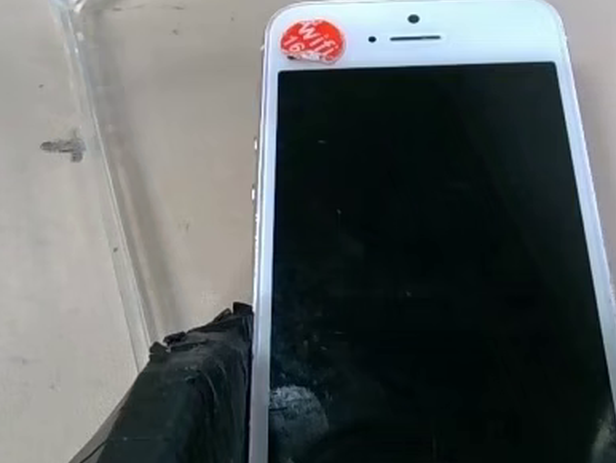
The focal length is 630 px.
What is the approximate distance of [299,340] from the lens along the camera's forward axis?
9.5 centimetres

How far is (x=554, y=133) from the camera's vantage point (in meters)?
0.11

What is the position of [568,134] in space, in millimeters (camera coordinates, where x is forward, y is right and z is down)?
(109, 46, -17)

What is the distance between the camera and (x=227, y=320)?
98mm

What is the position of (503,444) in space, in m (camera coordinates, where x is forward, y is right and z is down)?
(0.083, 0.027, 0.030)

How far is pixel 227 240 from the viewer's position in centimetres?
12.2

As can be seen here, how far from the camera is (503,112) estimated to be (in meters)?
0.11

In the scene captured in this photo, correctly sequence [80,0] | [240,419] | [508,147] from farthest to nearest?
[80,0]
[508,147]
[240,419]

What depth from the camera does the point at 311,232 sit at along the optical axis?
0.10m

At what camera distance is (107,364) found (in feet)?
0.37

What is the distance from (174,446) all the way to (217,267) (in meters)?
0.06

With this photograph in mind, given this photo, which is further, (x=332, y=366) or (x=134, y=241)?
(x=134, y=241)

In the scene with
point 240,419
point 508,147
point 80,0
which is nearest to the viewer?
point 240,419

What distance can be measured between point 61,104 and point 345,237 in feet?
0.23

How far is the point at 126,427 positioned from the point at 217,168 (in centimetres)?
7.1

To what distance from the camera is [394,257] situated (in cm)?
10.1

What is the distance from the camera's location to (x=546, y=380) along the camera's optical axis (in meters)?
0.09

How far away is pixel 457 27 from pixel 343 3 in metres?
0.02

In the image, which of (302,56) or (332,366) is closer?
(332,366)

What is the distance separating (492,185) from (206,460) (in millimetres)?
65

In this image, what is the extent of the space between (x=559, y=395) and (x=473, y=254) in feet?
0.08

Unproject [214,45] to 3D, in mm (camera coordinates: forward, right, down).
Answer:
(141, -19, -39)

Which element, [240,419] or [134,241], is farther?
[134,241]
